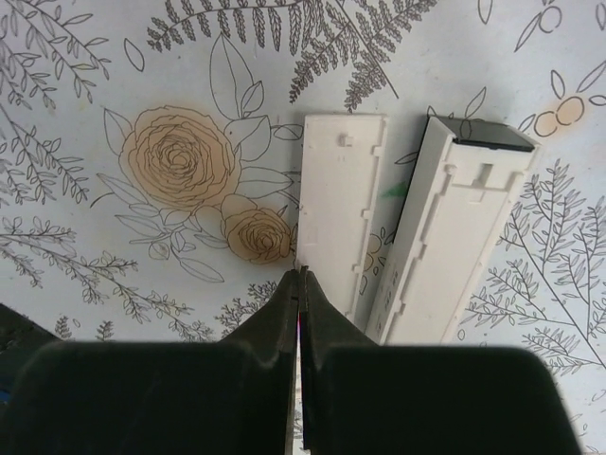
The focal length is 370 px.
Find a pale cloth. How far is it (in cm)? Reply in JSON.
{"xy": [86, 283], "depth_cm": 16.1}
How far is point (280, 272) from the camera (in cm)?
15.9
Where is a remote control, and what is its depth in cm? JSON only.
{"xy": [454, 246], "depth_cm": 12.4}
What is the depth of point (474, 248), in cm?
12.5
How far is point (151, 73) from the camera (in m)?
0.116
